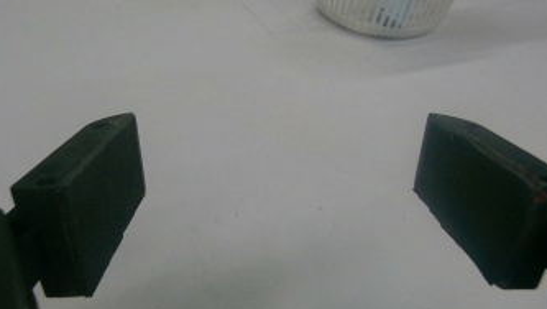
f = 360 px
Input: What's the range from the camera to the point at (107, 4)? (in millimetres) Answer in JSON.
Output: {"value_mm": 299}
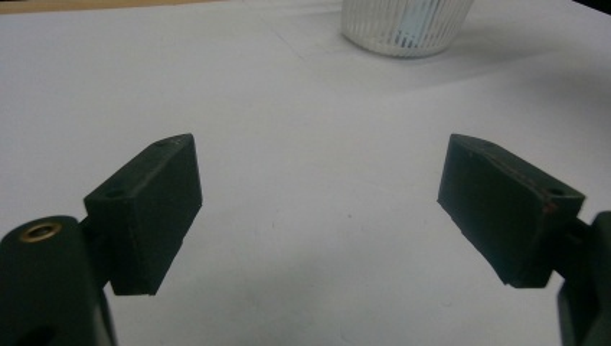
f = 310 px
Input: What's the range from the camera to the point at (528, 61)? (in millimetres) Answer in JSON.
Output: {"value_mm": 342}
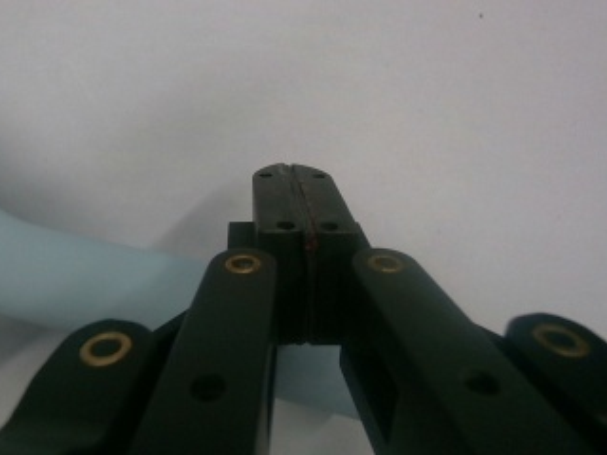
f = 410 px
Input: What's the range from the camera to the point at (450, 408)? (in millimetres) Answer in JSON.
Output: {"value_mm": 47}
